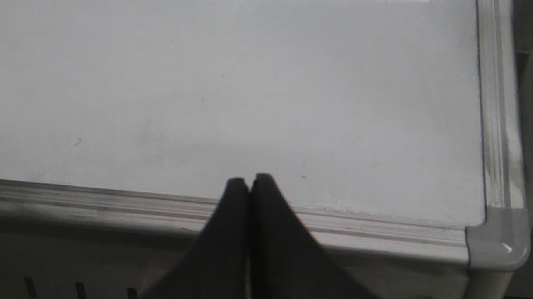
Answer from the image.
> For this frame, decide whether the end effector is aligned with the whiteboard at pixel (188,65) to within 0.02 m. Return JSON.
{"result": false}
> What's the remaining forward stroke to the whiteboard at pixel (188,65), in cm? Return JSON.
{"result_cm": 15.3}
